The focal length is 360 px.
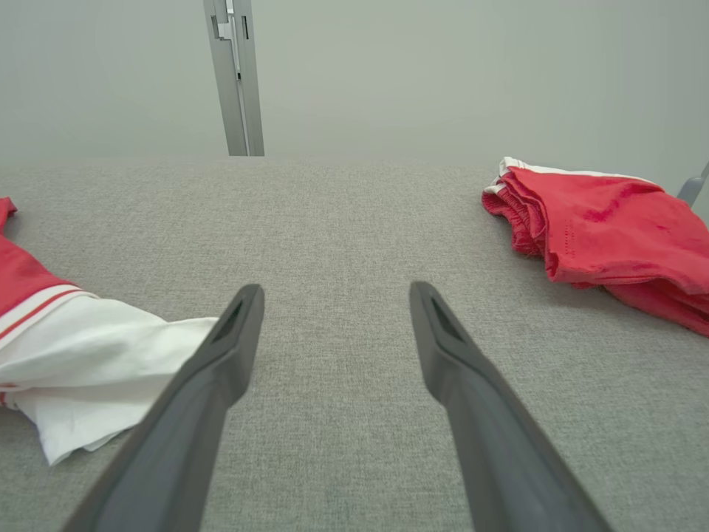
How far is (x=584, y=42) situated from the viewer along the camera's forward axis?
0.673m

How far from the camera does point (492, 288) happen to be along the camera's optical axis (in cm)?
26.5

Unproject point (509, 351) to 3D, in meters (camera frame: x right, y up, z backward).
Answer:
(0.091, -0.051, -0.224)

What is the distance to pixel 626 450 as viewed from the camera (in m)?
0.187

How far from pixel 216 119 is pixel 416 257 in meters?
0.604

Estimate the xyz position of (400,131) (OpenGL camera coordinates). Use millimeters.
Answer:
(92, 271, -745)

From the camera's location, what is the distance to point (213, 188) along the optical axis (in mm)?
354

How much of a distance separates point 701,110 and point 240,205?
0.948m

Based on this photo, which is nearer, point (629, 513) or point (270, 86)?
point (629, 513)

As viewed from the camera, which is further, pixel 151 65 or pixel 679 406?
pixel 151 65

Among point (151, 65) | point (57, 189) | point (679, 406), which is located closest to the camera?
point (679, 406)

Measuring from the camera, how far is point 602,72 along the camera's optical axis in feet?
2.320

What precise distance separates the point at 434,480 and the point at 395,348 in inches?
2.78

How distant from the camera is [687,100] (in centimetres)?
74.7

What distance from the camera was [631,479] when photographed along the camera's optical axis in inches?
6.96

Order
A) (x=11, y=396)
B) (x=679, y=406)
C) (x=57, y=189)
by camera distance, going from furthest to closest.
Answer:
(x=57, y=189) > (x=679, y=406) > (x=11, y=396)

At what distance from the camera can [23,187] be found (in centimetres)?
34.2

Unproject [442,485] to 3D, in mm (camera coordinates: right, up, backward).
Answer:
(39, -99, -168)

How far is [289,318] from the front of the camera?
0.228 metres

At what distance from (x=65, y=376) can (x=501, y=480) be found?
0.183m

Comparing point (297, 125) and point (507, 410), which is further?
point (297, 125)

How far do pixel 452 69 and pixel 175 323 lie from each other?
0.695m

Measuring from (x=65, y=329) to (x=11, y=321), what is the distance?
0.084 feet
